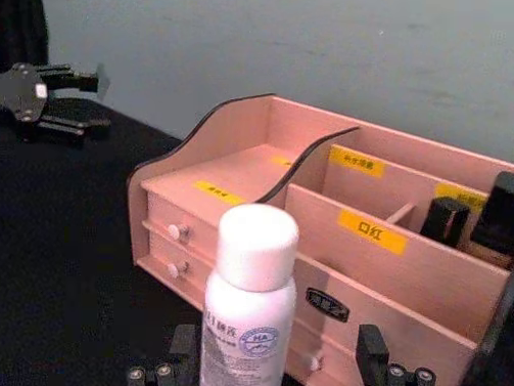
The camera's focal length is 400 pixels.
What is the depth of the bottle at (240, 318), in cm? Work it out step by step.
True span ~ 4.1 cm
Opposite edges: (204, 315), (291, 323)
Apparent span = sqrt((291 - 204)**2 + (323 - 315)**2) = 87 px
Depth = focal length * true span / apparent span = 400 * 4.1 / 87 = 18.9 cm
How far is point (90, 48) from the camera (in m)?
0.804
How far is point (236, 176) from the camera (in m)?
0.370
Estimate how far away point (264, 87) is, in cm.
54.8
